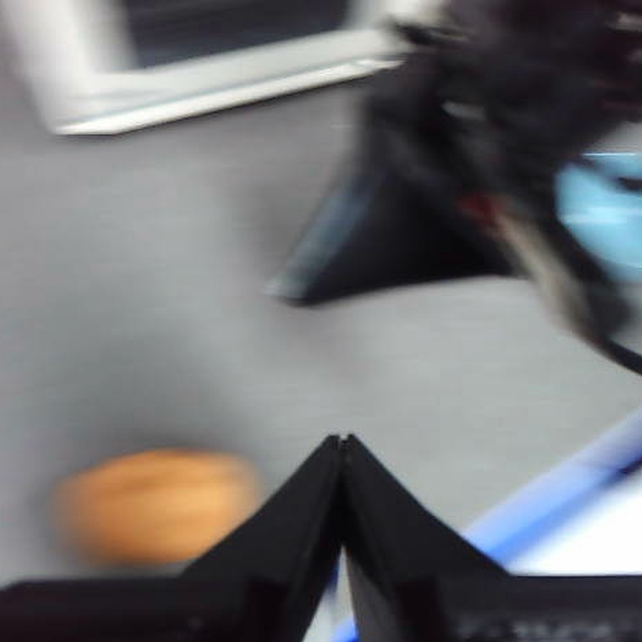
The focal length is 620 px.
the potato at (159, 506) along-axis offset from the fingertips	0.19 meters.
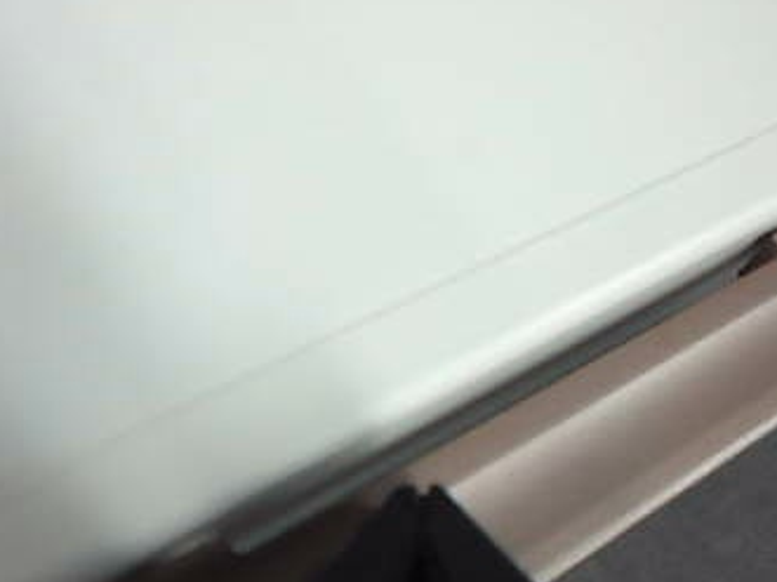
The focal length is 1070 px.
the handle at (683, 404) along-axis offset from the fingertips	0.04 meters.
